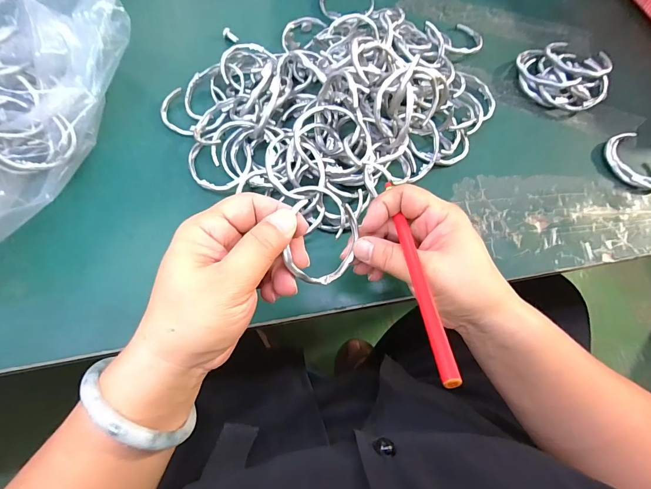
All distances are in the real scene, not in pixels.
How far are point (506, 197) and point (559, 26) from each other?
251 mm

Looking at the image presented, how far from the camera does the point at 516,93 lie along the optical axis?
1.233ft

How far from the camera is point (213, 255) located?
0.188 m

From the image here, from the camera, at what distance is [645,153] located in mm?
357

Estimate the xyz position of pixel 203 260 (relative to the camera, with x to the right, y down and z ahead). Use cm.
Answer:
(-6.5, 0.9, 18.4)

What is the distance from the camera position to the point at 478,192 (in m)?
0.335

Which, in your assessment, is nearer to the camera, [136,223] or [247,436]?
[247,436]

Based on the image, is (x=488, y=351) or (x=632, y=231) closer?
(x=488, y=351)

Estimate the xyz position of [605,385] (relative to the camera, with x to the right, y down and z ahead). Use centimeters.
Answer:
(19.1, 9.6, 23.6)

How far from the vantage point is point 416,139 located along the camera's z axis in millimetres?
354

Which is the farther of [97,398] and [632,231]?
[632,231]

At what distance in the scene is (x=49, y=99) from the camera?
0.315 meters

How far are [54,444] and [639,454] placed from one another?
1.161 ft

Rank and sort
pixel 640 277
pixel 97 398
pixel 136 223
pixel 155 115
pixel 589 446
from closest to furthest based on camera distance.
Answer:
pixel 97 398
pixel 589 446
pixel 136 223
pixel 155 115
pixel 640 277

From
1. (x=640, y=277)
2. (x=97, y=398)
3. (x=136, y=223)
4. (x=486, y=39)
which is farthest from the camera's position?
(x=640, y=277)

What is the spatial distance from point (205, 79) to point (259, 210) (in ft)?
0.757

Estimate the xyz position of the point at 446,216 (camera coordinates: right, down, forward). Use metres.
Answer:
(0.081, -0.019, 0.231)

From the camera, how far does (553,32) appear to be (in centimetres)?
40.6

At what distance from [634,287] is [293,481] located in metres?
1.292

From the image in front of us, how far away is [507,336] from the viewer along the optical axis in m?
0.225

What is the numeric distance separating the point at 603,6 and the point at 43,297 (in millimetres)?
684

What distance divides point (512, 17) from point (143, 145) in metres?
0.446

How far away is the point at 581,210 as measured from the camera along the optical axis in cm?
33.0
